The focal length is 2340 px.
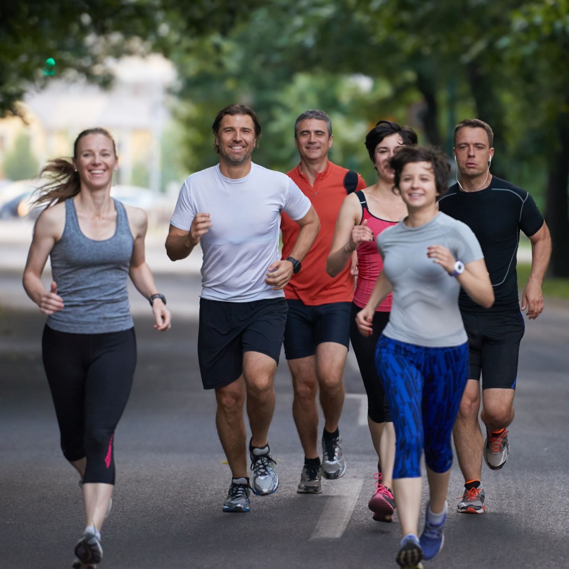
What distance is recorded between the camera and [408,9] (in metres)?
42.3

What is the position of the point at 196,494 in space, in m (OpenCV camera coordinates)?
(-0.51, 1.22, 13.56)

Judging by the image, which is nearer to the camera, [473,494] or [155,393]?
[473,494]

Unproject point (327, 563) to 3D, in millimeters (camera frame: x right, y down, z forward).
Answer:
(196, 1269, 10638)

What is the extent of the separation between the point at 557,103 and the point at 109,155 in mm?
33916

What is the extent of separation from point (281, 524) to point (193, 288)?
37443 mm

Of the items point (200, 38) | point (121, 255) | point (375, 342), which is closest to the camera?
point (121, 255)

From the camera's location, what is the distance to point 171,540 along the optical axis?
11.5 m

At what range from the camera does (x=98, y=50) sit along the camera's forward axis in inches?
2796

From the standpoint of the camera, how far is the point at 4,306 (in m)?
40.2

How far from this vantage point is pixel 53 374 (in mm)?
10666

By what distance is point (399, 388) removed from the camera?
1014cm

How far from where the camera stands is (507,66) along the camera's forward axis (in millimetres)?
49253

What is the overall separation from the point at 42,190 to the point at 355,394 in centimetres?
1081

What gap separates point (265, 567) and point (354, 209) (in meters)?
2.61

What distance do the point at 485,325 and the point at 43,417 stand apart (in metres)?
7.37

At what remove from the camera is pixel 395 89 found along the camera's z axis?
2625 inches

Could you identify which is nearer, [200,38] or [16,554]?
[16,554]

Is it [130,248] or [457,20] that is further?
[457,20]

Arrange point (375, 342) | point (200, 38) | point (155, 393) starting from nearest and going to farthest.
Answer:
point (375, 342), point (155, 393), point (200, 38)

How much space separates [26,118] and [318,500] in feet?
94.5

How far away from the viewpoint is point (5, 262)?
65.2 metres

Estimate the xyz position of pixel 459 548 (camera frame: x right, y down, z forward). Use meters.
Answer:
(0.83, 1.26, 11.14)
